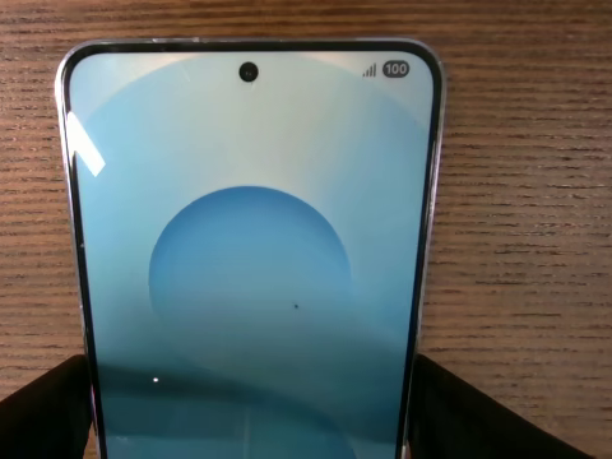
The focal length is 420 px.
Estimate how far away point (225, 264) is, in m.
0.08
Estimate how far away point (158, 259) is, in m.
0.08
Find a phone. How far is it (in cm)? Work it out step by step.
Position in the image: (249, 145)
Edge pixels: (75, 248), (426, 248)
Size in pixels = 426 − 75 = 351 px
Real size ≈ 7.0 cm
Depth = focal length × real size ÷ size in pixels = 420 × 7.0 ÷ 351 = 8.4 cm
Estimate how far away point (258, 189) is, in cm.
7.9
